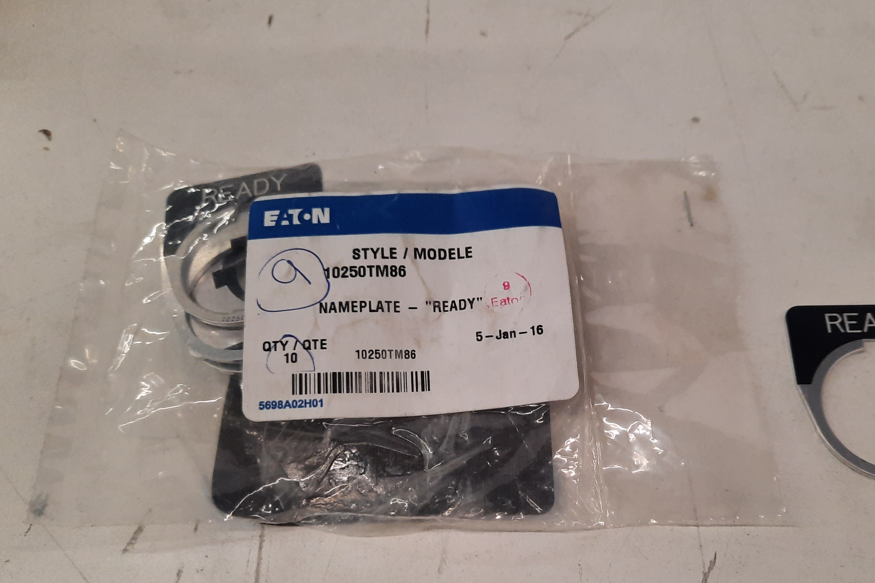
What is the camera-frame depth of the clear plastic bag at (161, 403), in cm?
18.3
